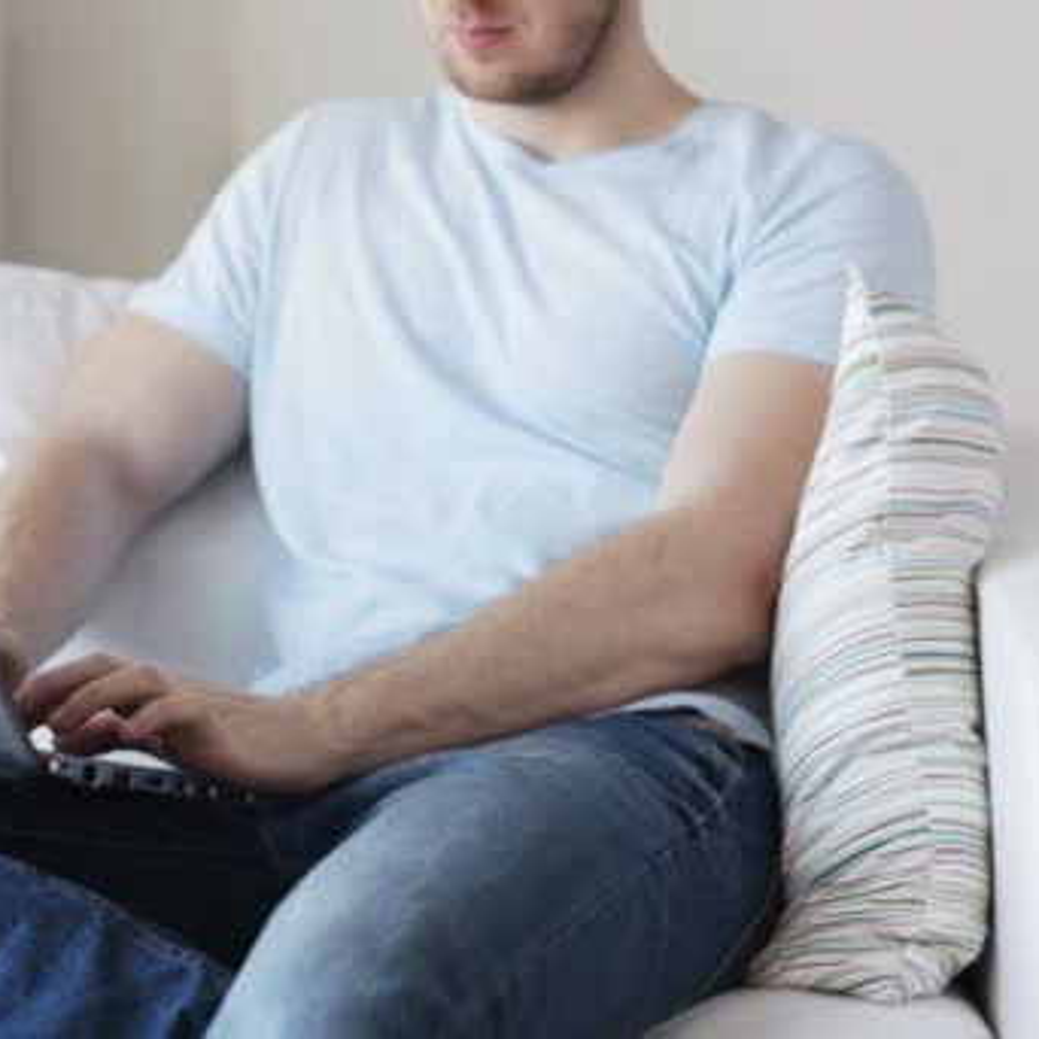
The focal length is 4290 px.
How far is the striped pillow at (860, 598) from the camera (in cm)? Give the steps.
Opposite edges: (911, 308), (865, 1001)
Real size ≈ 35.4 cm
Apparent size = √((911 - 865)² + (1001 - 308)²) = 695 px
Depth = focal length × real size / apparent size = 4290 × 35.4 / 695 = 218.5 cm
